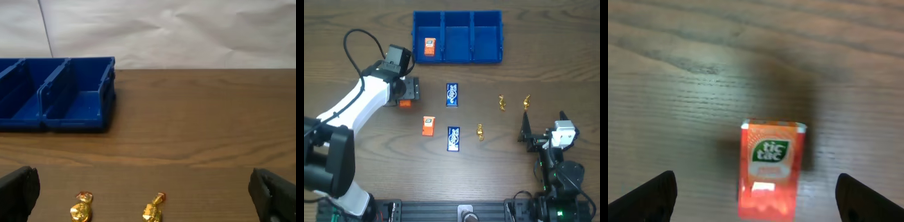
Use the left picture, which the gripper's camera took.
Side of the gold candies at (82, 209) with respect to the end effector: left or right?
Left
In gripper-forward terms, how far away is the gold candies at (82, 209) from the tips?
9.5cm
